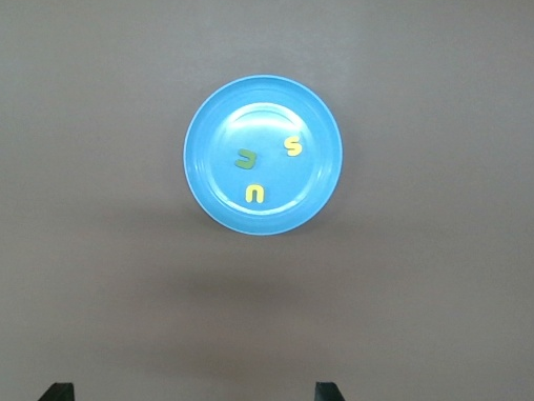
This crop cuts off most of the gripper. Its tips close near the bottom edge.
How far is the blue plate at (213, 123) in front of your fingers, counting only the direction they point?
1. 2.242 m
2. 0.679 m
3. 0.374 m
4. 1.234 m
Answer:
3. 0.374 m
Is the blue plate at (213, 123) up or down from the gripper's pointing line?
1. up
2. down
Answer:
1. up
